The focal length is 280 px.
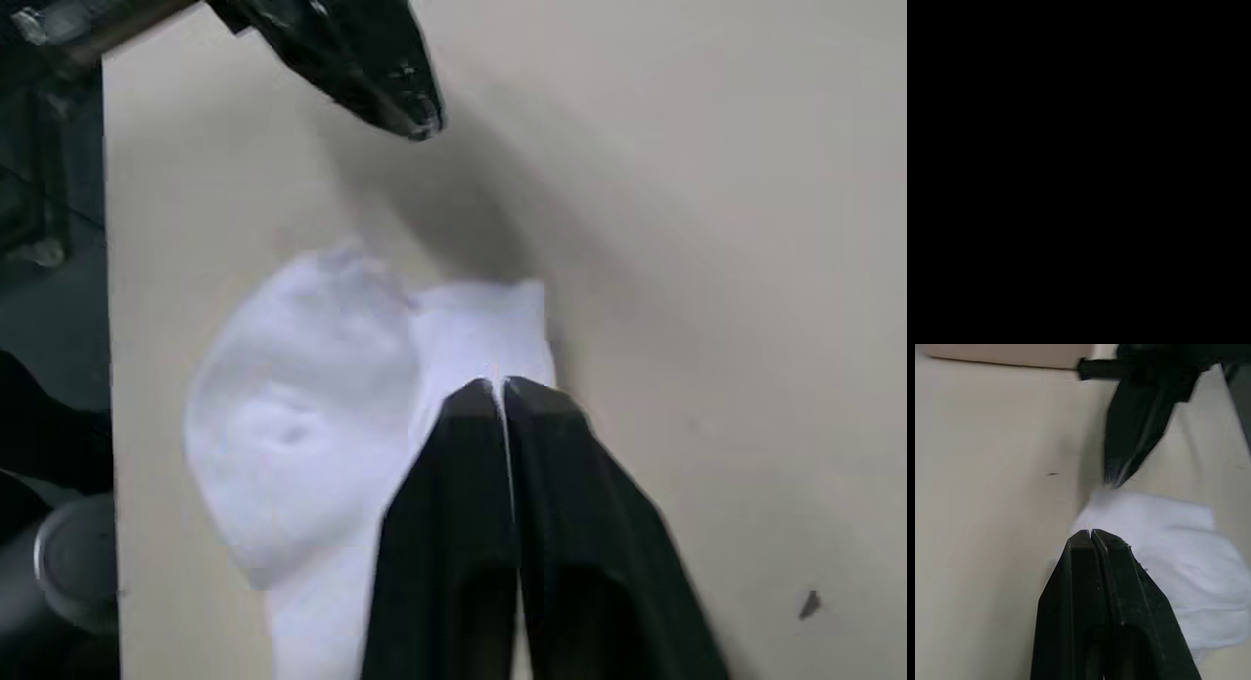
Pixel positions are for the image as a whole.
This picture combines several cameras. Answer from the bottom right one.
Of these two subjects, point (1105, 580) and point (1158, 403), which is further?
point (1158, 403)

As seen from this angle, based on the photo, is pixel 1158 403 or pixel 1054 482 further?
pixel 1054 482

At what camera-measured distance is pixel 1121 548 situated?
0.247ft

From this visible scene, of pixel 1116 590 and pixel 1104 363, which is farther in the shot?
pixel 1104 363

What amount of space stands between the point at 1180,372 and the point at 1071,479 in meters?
0.113

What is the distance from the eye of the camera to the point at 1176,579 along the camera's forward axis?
12.8 cm

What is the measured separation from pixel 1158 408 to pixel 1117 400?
0.024 m

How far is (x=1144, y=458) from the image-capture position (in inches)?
5.53

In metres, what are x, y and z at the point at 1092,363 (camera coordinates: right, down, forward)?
(0.005, -0.078, 0.145)

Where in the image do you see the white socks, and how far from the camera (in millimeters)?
(1178, 561), 132 millimeters

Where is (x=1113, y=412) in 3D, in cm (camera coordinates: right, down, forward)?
(1.6, -5.3, 14.8)

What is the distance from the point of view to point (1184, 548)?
0.450 feet

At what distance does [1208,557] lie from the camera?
0.136m

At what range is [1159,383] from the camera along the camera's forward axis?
14.0cm

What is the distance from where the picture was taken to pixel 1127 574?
0.068 meters

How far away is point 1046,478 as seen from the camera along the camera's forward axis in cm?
22.9

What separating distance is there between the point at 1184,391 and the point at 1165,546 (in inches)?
3.22

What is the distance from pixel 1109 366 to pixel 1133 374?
14 millimetres
